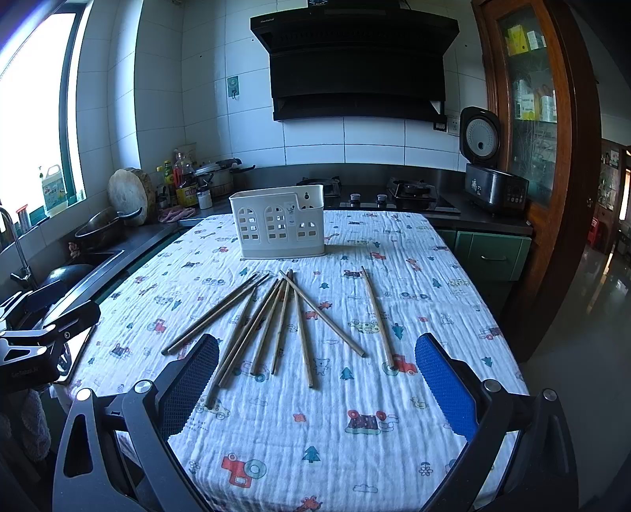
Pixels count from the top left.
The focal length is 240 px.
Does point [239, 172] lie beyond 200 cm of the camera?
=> No
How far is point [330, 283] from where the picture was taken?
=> 43.7 cm or so.
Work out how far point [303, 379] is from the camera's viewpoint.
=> I'd estimate 26.5 cm.
